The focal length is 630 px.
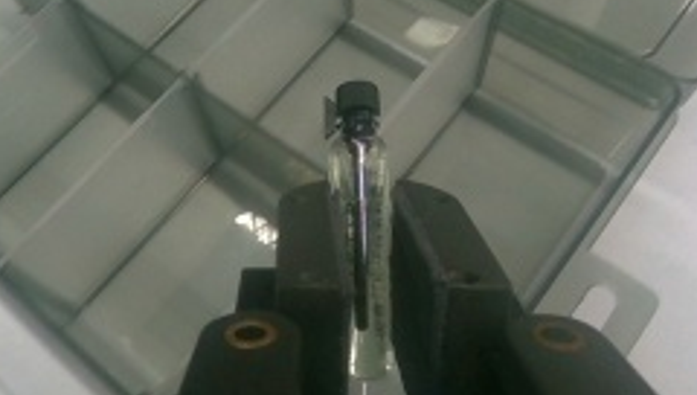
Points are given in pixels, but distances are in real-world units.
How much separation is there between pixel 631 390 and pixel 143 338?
137 millimetres

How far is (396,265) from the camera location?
93mm

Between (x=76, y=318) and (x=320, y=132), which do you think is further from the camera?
(x=320, y=132)

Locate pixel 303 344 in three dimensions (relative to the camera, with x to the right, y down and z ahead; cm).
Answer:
(-0.5, 1.8, 7.5)

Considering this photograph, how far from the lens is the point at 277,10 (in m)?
0.170

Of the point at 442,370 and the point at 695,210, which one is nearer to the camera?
the point at 442,370

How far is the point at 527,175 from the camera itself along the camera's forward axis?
0.184 metres

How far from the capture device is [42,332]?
0.172 metres

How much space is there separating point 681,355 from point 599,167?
54mm

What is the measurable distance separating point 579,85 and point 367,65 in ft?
0.210

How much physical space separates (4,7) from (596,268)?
0.201 m

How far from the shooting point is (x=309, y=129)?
0.634ft

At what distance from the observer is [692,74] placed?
0.192m

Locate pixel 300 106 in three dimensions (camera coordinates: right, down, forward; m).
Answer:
(-0.015, -0.028, 0.196)

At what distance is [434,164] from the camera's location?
0.612 ft

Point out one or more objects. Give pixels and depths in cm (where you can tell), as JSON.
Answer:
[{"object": "small clear black-capped glass vial", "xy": [358, 233]}, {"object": "open smoky-grey plastic compartment box", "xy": [126, 196], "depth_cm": 16.0}]

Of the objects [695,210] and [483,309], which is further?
[695,210]

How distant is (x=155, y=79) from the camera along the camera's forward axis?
6.79 inches
